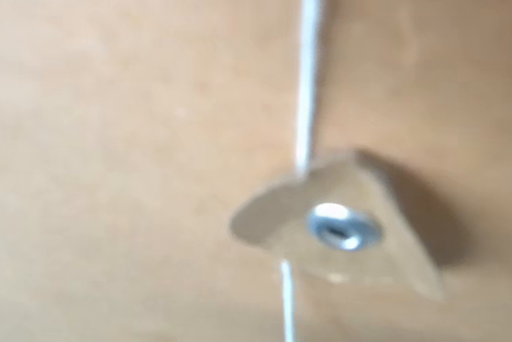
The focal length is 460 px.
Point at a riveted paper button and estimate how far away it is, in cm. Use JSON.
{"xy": [341, 224], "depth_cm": 5.9}
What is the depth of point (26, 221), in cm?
8.6
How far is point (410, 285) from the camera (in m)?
0.066
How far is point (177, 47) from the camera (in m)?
0.049
